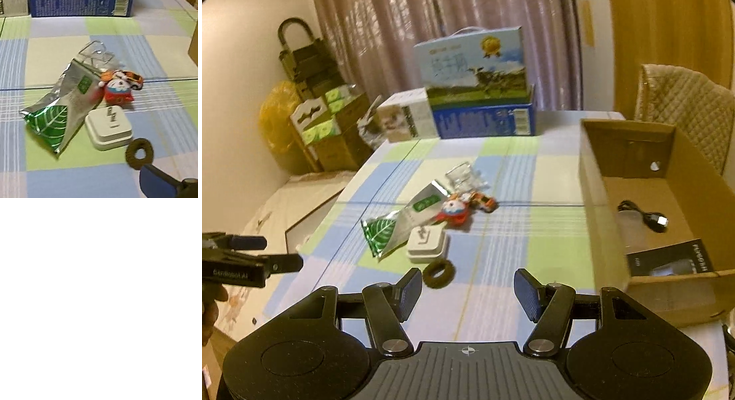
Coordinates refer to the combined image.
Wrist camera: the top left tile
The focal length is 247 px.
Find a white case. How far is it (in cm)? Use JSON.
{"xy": [108, 130], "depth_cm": 35.4}
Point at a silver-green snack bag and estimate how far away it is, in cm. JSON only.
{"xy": [64, 108], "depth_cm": 36.6}
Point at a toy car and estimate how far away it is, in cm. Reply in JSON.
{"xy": [131, 79], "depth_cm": 45.1}
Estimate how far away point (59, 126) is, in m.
0.36
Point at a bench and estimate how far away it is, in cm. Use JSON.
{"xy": [54, 194], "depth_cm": 31.4}
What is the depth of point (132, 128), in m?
0.40
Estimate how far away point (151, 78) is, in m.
0.48
